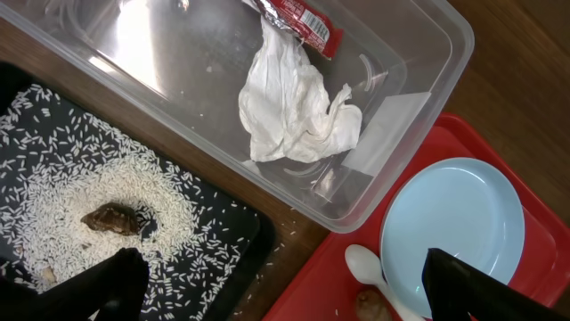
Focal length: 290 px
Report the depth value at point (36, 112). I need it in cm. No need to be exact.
Roughly 25 centimetres from the viewpoint.

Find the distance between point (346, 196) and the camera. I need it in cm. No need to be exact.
25 centimetres, roughly.

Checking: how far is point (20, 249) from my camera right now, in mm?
258 millimetres.

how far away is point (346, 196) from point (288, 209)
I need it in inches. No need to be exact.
Around 3 inches, point to point.

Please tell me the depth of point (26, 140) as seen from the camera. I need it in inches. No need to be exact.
Estimated at 10 inches.

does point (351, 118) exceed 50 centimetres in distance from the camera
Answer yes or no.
no

